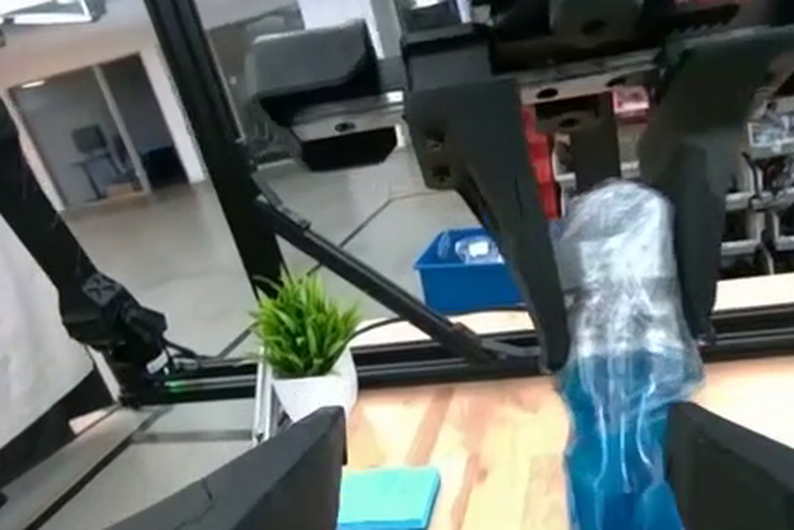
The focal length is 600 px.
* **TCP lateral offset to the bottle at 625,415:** right 3 cm
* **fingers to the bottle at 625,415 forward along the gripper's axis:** 3 cm
